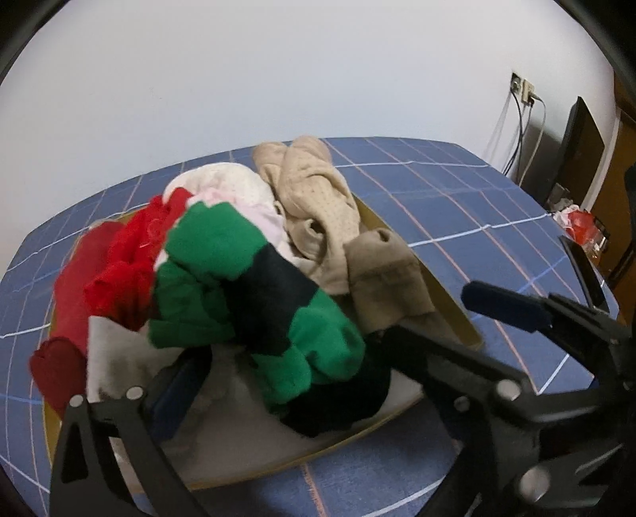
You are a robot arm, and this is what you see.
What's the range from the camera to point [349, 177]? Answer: 30.2 cm
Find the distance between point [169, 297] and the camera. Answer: 8.5 cm
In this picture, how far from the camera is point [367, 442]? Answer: 10.3 cm
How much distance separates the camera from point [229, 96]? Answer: 35.8 cm
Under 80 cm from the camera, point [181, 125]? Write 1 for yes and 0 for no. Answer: 1
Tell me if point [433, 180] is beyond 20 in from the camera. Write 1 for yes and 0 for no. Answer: 0
